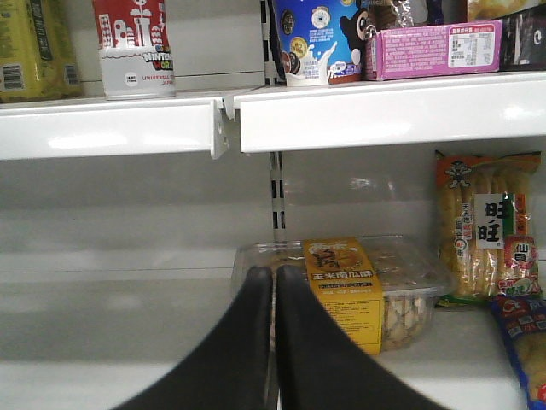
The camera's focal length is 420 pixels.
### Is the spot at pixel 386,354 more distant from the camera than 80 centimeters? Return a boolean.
False

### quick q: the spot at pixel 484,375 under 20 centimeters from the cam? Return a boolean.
False

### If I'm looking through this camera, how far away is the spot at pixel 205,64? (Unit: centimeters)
About 59.1 centimeters.

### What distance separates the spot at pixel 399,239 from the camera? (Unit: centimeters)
About 56.1 centimeters.

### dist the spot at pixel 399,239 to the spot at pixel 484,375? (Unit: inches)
About 7.3 inches.

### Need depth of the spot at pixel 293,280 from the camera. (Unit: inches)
About 4.1 inches.

